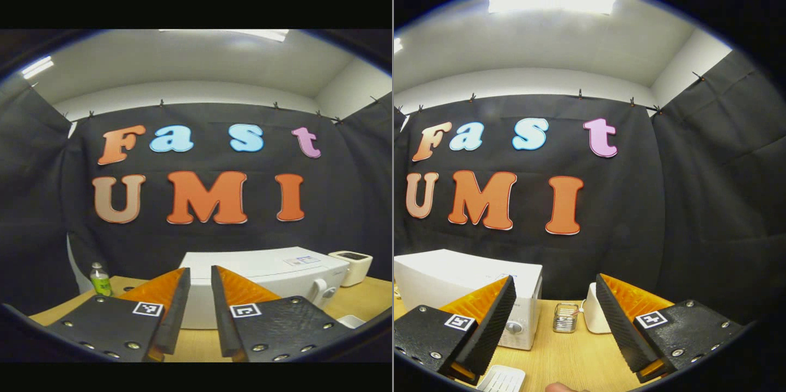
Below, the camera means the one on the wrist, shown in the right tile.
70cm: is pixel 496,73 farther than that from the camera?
Yes
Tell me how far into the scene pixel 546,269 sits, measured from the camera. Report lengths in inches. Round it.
Maybe 27in.
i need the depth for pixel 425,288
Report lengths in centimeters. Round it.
Approximately 21cm.
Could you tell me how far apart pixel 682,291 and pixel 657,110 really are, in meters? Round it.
Best guess: 1.27m.
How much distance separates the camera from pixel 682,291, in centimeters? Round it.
I'd say 60cm.
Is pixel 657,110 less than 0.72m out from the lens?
No
